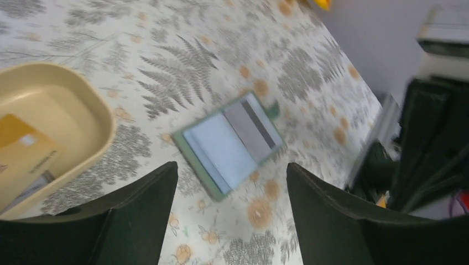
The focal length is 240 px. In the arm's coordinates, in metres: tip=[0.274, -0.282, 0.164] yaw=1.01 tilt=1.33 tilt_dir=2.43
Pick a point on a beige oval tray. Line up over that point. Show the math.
Beige oval tray: at (91, 118)
Spot straight below the gripper: (164, 198)
Error right in the picture ≈ -0.088 m
Error up in the picture ≈ 0.073 m
Picture right, in the arm's axes = (cos(yaw), sin(yaw)) = (cos(1.01), sin(1.01)) = (0.532, 0.847)
Picture up, in the arm's axes = (-sin(yaw), cos(yaw)) = (-0.847, 0.532)
Move = error right × picture right + error up × picture up = -0.088 × (0.532, 0.847) + 0.073 × (-0.847, 0.532) = (-0.109, -0.036) m
Goal = tip + move = (0.274, -0.282) + (-0.109, -0.036) = (0.165, -0.318) m
Distance to move = √((-0.109)² + (-0.036)²) = 0.115 m
Lined up to begin with (within 0.02 m)? 0.115 ≥ 0.02, so no
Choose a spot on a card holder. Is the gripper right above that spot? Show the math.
Card holder: at (229, 146)
Spot straight below the gripper: (164, 198)
Error right in the picture ≈ 0.077 m
Error up in the picture ≈ 0.074 m
Picture right, in the arm's axes = (cos(yaw), sin(yaw)) = (cos(1.01), sin(1.01)) = (0.532, 0.847)
Picture up, in the arm's axes = (-sin(yaw), cos(yaw)) = (-0.847, 0.532)
Move = error right × picture right + error up × picture up = 0.077 × (0.532, 0.847) + 0.074 × (-0.847, 0.532) = (-0.022, 0.105) m
Goal = tip + move = (0.274, -0.282) + (-0.022, 0.105) = (0.252, -0.177) m
Distance to move = √((-0.022)² + 0.105²) = 0.107 m
Lined up (within 0.02 m)? 0.107 ≥ 0.02, so no
